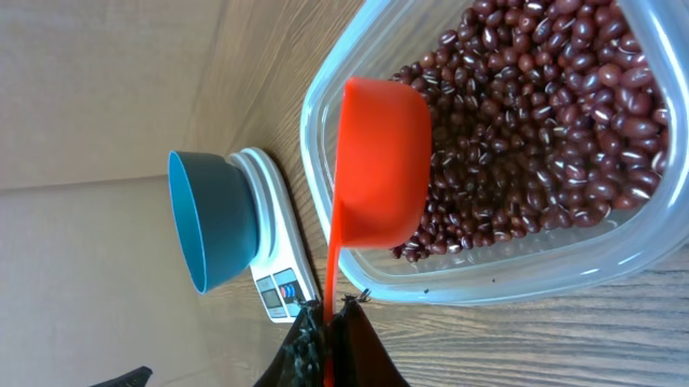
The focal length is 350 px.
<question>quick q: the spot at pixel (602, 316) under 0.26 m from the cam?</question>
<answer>yep</answer>
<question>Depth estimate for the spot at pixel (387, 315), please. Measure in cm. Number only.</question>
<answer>28.2</answer>
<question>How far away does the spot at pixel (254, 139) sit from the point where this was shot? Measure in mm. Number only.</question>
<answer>462</answer>
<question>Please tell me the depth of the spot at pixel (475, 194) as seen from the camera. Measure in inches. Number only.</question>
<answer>6.2</answer>
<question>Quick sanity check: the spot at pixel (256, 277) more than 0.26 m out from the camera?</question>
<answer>yep</answer>
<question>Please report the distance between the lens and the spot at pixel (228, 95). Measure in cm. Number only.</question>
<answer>52.3</answer>
